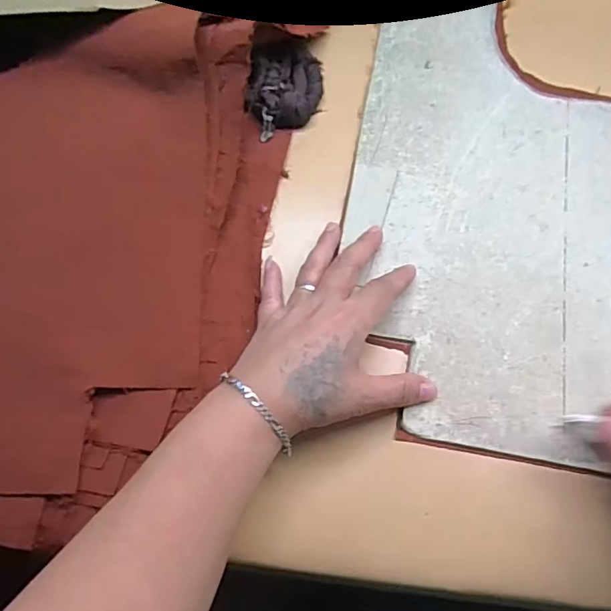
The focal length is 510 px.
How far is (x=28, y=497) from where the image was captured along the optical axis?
279 millimetres

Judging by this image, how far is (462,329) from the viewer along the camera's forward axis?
32.6 cm

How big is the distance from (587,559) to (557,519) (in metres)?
0.022

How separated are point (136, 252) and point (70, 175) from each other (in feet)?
0.222

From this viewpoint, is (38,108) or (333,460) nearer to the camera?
(333,460)

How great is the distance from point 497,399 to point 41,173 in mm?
320

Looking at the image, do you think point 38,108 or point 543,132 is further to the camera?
point 543,132

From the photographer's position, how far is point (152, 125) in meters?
0.347

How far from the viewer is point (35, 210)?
0.314 m

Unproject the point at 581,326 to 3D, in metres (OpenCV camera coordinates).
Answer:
(0.178, 0.014, 0.326)

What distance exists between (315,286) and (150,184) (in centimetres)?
13.1

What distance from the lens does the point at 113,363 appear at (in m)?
0.299

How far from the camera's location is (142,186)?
0.337 metres

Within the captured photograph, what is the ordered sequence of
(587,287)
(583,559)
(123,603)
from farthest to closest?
(587,287) → (583,559) → (123,603)

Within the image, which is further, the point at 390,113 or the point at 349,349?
the point at 390,113

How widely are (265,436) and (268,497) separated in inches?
1.71

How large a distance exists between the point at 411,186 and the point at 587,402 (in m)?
0.182

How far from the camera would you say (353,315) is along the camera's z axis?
0.293 metres

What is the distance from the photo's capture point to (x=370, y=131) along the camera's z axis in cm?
38.2

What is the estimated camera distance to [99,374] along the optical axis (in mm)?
294

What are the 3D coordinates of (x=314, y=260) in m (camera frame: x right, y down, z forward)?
(0.006, -0.030, 0.331)

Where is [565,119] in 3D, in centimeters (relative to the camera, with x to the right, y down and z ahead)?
(19.5, -14.0, 37.9)

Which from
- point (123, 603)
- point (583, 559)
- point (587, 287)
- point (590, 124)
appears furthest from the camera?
point (590, 124)
